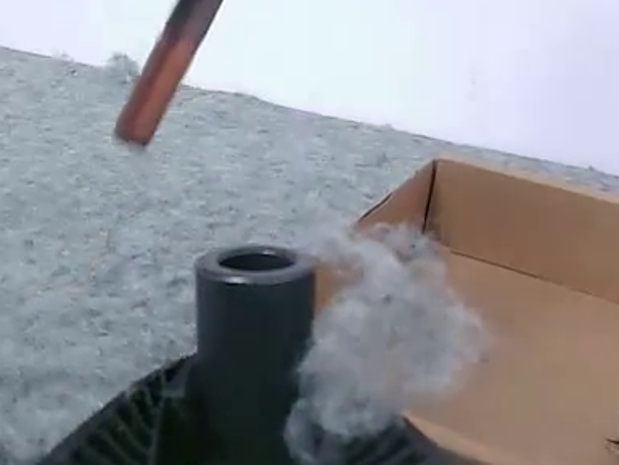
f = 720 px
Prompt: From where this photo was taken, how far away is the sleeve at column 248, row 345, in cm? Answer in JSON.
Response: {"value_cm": 10.3}

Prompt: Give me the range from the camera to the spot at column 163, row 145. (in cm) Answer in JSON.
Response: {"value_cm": 41.4}

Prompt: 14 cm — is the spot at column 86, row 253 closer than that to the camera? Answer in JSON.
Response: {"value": false}

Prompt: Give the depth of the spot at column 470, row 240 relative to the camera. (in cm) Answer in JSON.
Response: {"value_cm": 29.3}

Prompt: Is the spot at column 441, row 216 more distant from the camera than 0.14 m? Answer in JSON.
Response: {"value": true}

